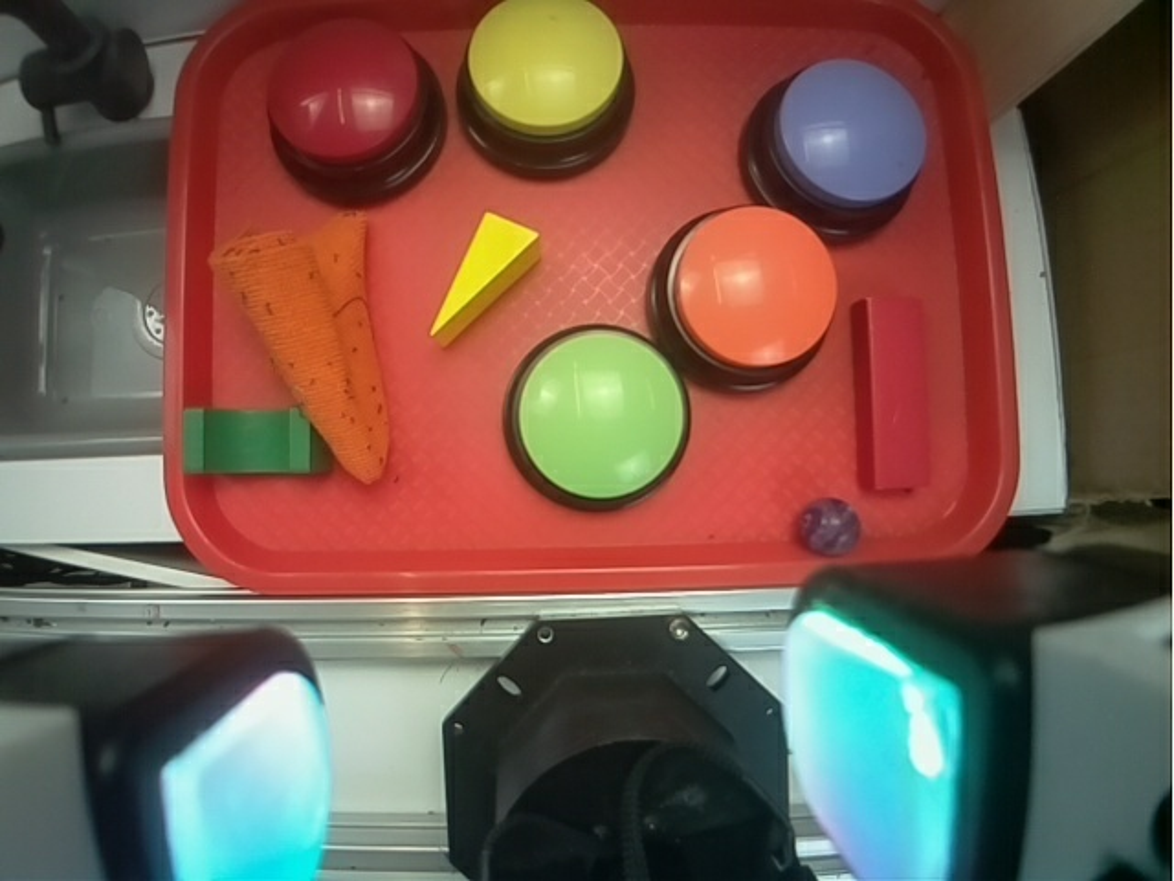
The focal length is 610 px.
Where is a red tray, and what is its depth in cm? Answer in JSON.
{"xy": [454, 524], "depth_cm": 28.7}
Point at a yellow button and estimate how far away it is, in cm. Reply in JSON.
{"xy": [543, 55], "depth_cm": 26.4}
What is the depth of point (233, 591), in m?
0.282
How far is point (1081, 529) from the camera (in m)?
0.294
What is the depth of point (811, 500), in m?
0.292
